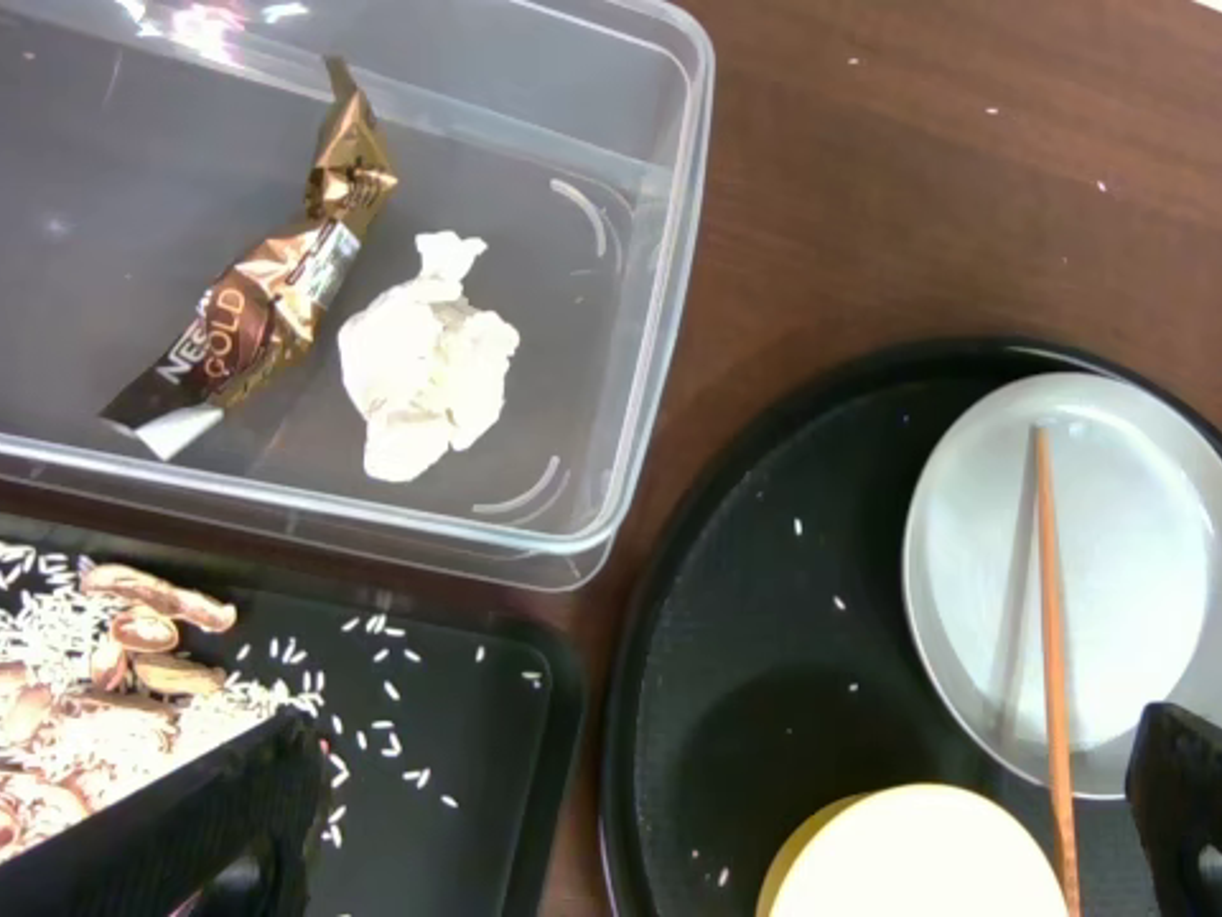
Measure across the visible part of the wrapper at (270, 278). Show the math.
Physical size ≈ 13.9 cm
Edge pixels: (159, 454), (373, 117)
Size in pixels = √((373 - 159)² + (454 - 117)²) = 399 px
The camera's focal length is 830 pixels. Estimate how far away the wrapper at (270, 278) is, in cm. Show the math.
Depth = focal length · physical size / size in pixels = 830 · 13.9 / 399 = 28.9 cm
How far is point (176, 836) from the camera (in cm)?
7.0
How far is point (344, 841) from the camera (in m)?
0.292
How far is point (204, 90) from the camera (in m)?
0.331
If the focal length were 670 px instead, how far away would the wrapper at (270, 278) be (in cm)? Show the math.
Depth = focal length · physical size / size in pixels = 670 · 13.9 / 399 = 23.3 cm
